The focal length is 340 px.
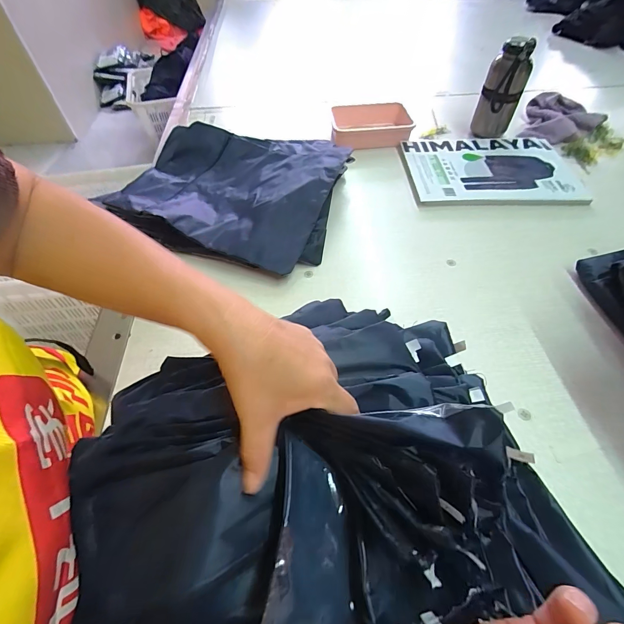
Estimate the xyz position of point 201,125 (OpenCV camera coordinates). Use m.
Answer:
(-0.217, -0.365, 0.664)

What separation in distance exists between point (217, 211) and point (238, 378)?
411 millimetres

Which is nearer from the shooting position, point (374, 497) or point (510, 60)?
point (374, 497)

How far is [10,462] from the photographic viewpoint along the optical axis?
0.176 metres

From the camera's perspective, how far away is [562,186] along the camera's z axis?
618mm

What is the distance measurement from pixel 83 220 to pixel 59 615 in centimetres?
24.9

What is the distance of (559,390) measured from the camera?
391 mm

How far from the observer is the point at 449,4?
1.778m

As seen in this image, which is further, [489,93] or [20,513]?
[489,93]

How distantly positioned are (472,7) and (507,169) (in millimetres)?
1795

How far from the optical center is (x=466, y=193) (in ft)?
2.014

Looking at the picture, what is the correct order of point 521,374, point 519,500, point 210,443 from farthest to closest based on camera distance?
point 521,374 → point 519,500 → point 210,443

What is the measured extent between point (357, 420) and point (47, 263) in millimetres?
264

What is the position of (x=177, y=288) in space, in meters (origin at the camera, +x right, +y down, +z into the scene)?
(-0.095, -0.017, 0.238)

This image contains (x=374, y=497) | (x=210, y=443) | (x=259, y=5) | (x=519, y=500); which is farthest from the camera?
(x=259, y=5)

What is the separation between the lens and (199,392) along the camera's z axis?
0.926 feet

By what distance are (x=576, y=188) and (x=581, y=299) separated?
27.3 cm

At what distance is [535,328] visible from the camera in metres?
0.445

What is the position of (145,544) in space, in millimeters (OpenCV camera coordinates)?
(-112, 156, 227)

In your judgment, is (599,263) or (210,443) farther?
(599,263)

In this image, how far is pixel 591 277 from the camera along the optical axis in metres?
0.472

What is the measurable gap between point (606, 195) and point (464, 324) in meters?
0.441

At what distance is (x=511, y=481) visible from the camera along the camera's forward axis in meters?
0.313
